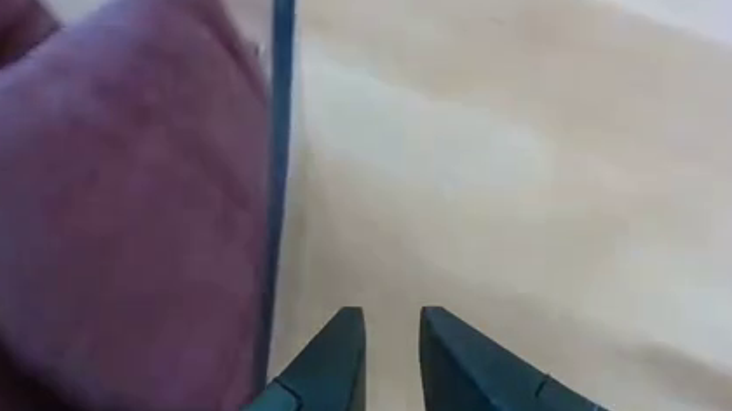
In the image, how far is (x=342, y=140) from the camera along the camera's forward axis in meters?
0.169

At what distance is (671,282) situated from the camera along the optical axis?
0.164 m

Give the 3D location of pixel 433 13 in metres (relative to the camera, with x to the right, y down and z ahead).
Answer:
(0.020, -0.057, 0.173)

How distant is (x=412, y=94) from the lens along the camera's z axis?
17.0 centimetres

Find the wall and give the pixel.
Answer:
[277, 140]

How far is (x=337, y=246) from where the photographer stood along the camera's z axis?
0.543ft

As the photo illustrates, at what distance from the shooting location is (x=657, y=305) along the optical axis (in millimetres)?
163

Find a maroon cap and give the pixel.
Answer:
(21,227)

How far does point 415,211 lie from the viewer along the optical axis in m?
0.166

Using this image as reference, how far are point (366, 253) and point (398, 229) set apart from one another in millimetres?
12

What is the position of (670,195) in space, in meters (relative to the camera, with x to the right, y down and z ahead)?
(0.088, -0.003, 0.167)

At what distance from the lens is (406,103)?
17.0 cm

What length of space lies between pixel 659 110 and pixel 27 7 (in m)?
0.191

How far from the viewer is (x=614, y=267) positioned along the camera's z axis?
0.164m

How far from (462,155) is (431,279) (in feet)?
0.122
